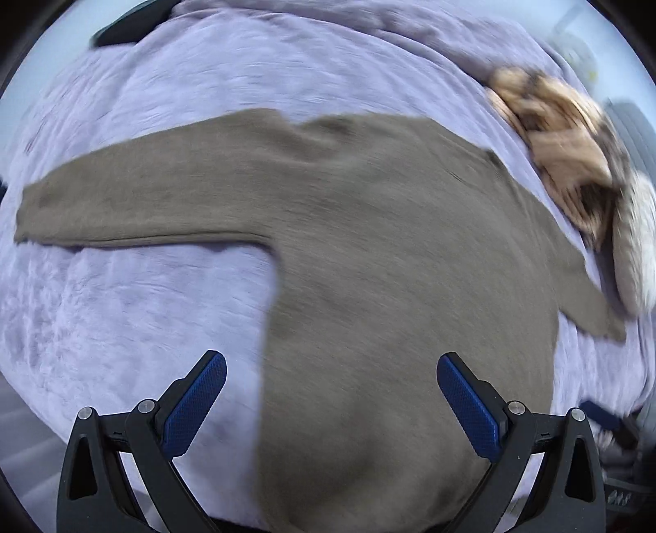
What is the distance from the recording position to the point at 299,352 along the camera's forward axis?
0.175 meters

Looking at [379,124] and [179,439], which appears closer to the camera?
[179,439]

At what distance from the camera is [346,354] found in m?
0.181

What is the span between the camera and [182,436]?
0.207ft

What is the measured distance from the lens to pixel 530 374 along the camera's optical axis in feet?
0.743

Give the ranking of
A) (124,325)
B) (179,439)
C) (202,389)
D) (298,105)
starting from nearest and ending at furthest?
(179,439)
(202,389)
(124,325)
(298,105)

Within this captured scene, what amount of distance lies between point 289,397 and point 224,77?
1.082 feet

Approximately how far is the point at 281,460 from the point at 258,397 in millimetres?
52

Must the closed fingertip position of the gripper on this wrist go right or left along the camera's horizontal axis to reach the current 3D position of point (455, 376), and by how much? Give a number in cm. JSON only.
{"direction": "right", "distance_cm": 5.1}

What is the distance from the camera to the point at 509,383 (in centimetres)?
21.4

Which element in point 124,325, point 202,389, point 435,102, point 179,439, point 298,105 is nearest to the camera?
point 179,439

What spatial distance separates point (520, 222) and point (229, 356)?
0.384m

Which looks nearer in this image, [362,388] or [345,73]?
[362,388]

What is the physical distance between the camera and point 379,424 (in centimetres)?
17.1

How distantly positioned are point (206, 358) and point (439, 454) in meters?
0.212

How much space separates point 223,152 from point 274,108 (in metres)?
0.074

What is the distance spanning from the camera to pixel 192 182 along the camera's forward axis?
0.587ft

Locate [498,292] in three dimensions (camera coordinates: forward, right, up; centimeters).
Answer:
(23.5, 18.6, -1.7)

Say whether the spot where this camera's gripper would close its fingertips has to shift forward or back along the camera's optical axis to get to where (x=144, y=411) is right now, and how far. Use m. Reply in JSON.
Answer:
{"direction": "back", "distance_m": 0.072}

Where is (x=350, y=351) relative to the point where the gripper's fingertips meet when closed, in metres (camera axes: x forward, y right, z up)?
(0.052, 0.015, -0.021)

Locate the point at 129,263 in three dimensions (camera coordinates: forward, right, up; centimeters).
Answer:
(15.6, -16.4, 1.1)

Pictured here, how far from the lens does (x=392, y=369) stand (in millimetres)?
186

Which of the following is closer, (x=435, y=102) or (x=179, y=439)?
(x=179, y=439)

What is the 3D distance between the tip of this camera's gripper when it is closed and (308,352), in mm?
52

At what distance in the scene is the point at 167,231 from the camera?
0.552 feet

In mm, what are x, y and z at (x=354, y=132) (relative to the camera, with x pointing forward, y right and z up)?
(224, 24, 146)

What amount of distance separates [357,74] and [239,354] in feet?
1.114
